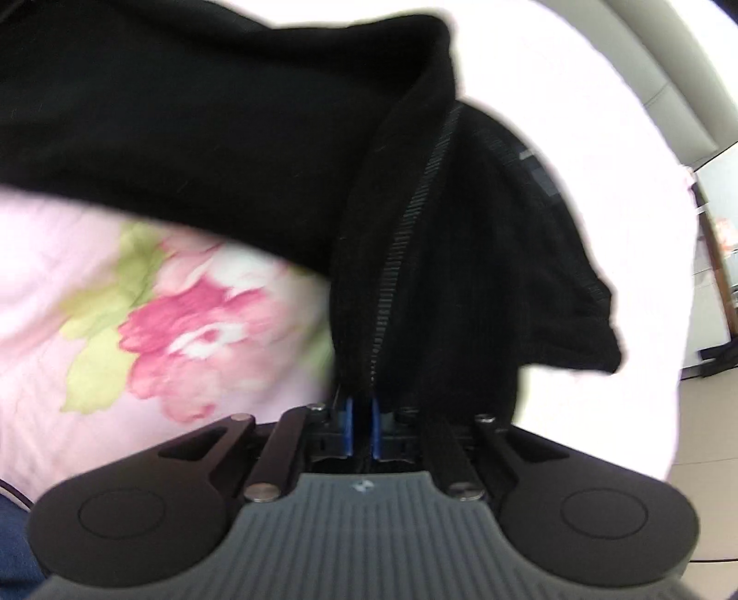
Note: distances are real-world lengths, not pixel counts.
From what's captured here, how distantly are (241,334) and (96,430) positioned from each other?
92mm

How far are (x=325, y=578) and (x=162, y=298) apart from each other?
15.0cm

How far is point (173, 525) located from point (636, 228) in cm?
55.5

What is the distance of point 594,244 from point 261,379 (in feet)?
1.150

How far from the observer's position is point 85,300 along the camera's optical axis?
4.85 inches

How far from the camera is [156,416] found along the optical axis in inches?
5.13

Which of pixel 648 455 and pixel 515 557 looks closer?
pixel 515 557

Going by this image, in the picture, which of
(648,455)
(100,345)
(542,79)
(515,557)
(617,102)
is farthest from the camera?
(617,102)

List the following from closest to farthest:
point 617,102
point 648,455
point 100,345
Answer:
point 100,345 < point 648,455 < point 617,102

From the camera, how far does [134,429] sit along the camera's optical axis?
0.404ft

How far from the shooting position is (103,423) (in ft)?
0.382

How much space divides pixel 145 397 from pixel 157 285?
0.179 feet

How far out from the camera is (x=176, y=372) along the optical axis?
0.459ft

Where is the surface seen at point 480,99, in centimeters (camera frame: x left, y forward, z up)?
(-11.2, 30.0, 22.2)

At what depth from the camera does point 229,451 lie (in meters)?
0.066

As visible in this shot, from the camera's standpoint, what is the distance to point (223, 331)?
0.154 m

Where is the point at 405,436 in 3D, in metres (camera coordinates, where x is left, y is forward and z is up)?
(-0.008, 0.086, -0.034)

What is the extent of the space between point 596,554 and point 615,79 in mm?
880

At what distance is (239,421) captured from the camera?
8.1 centimetres

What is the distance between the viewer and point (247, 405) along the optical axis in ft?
0.500

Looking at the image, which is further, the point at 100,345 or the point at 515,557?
the point at 100,345

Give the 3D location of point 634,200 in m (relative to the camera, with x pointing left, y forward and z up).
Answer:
(-0.405, 0.396, 0.170)

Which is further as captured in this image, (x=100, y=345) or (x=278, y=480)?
(x=100, y=345)
